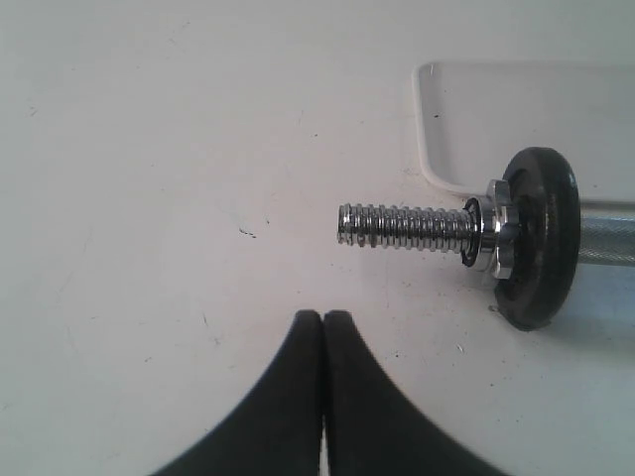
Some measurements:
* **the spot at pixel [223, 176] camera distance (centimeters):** 35.6
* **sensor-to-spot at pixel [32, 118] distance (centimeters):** 41.5
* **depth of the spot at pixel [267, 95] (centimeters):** 44.6
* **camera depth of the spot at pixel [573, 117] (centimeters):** 41.0
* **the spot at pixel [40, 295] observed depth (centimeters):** 27.5
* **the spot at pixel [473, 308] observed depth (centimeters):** 26.8
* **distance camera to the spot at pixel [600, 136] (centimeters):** 38.9
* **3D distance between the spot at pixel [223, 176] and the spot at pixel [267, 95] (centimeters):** 12.3
